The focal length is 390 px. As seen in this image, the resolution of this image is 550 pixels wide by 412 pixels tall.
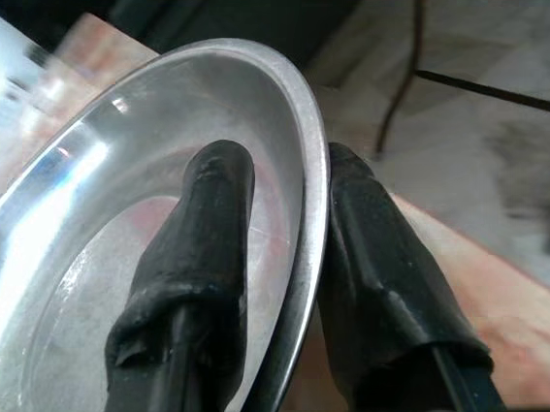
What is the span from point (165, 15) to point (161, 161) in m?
0.839

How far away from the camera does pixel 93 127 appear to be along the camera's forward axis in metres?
0.194

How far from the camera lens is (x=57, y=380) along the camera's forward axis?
0.497 ft

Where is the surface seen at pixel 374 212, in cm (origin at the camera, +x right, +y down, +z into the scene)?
(1.7, 0.1, 6.7)

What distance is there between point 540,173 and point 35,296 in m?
0.953

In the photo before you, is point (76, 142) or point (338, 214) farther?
point (76, 142)

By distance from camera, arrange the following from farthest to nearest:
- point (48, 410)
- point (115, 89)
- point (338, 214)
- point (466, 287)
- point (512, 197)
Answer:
point (512, 197) > point (115, 89) > point (48, 410) > point (466, 287) > point (338, 214)

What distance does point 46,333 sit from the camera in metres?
0.172

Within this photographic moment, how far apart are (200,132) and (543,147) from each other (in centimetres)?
92.4

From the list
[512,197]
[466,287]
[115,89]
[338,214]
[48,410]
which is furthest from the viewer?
[512,197]

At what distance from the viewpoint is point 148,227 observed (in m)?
0.174

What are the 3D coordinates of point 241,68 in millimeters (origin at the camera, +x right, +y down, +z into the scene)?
(-12, -47, 132)

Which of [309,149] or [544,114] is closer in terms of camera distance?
[309,149]

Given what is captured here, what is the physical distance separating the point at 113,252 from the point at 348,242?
5.69 inches

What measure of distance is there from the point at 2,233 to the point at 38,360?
74 mm

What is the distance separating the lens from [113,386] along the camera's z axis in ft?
0.194

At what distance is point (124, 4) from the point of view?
94.1 cm

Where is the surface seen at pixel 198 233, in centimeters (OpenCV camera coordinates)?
(-1.2, 0.4, 6.2)

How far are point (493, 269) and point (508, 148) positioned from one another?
92.9cm

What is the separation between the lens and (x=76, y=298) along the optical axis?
0.574ft

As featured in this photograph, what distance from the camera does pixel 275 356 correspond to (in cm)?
6.3

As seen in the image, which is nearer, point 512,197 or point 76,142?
point 76,142

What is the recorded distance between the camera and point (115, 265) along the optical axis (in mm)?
173
